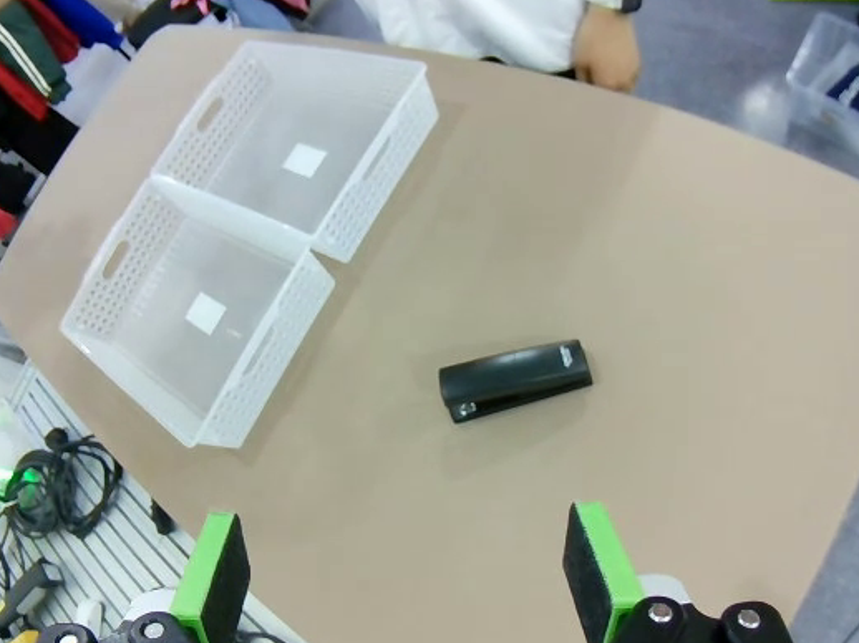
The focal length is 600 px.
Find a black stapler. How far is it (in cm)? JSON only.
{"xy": [480, 388], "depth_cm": 45.5}
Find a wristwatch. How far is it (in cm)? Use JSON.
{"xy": [626, 4], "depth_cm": 56.1}
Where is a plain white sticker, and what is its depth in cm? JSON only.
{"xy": [305, 158], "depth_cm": 66.7}
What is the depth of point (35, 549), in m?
0.83
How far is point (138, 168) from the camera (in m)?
0.81
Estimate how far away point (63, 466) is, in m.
0.85
